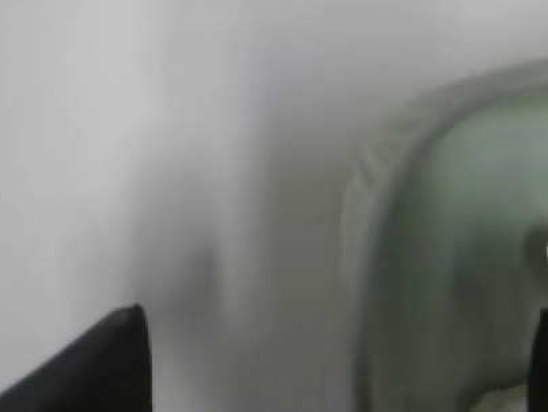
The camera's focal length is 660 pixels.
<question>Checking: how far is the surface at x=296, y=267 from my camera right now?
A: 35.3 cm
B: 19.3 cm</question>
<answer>B</answer>
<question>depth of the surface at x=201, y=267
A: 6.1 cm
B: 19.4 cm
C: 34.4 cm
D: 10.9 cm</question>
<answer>B</answer>
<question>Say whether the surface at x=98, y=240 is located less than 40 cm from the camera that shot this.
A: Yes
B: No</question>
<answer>A</answer>
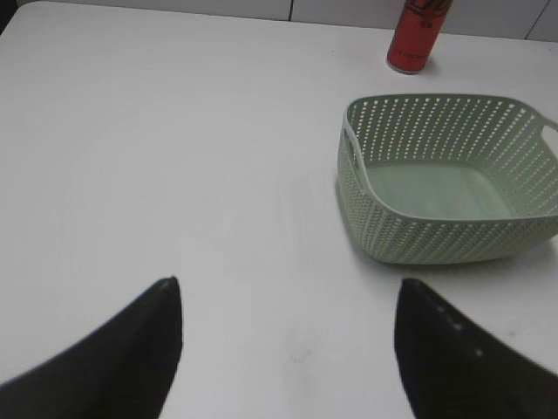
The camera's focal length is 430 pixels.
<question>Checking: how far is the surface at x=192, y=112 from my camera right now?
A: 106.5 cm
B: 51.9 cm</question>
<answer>B</answer>
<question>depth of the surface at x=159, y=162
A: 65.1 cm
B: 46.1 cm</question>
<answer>B</answer>
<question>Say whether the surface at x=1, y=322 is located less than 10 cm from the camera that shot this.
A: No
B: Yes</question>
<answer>A</answer>
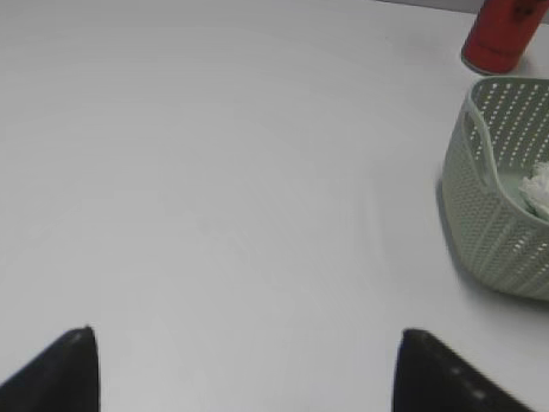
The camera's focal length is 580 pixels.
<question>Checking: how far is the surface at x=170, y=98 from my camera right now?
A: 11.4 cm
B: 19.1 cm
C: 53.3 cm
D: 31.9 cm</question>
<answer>C</answer>
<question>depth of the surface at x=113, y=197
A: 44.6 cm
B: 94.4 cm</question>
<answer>A</answer>
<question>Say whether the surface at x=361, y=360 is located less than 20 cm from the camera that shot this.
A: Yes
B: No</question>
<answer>B</answer>
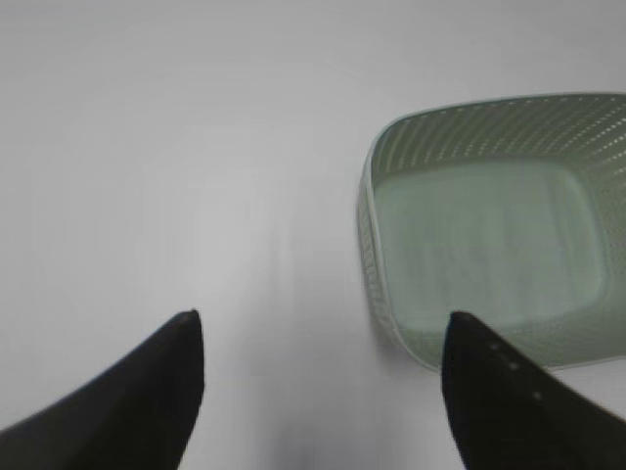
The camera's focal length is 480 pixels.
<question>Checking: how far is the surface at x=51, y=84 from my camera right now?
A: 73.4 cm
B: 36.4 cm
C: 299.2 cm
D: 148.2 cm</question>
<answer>B</answer>
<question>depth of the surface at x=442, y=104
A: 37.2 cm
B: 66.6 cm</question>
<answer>A</answer>
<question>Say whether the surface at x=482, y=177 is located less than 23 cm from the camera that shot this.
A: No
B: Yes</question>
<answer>A</answer>
